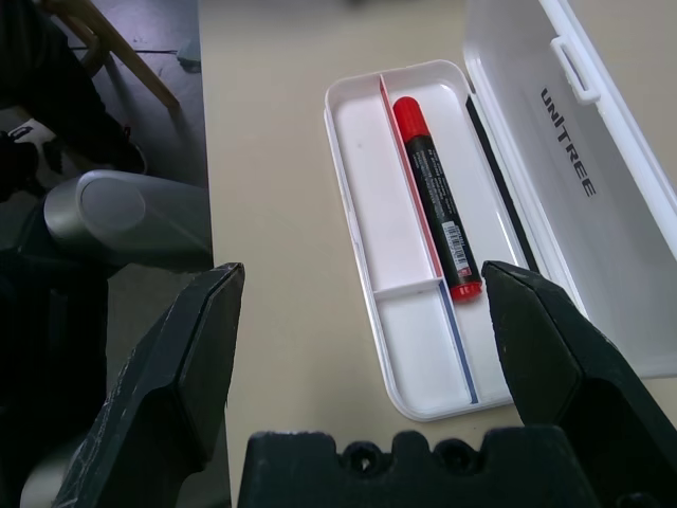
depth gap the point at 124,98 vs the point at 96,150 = 37.5 centimetres
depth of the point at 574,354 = 7.9 centimetres
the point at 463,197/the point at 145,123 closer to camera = the point at 463,197
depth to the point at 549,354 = 8.6 centimetres
